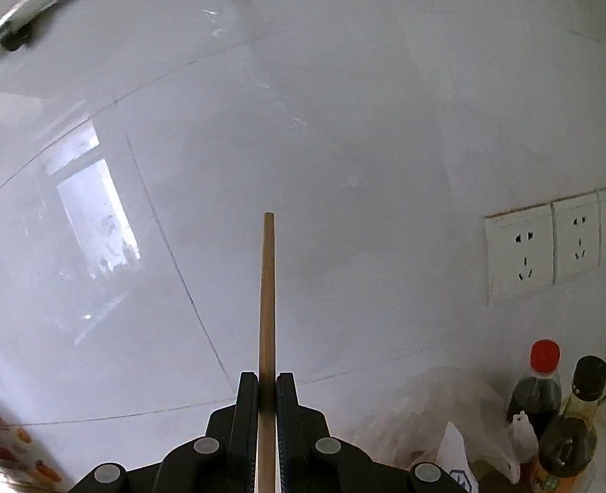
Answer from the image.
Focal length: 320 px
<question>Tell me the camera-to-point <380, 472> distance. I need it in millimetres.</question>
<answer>67 mm.</answer>
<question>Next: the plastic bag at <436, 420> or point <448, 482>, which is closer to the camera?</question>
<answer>Point <448, 482>.</answer>
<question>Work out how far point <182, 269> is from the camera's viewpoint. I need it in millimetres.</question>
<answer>248 mm.</answer>
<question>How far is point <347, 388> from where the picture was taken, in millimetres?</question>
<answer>282 mm.</answer>
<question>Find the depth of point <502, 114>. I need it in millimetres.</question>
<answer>226 mm.</answer>
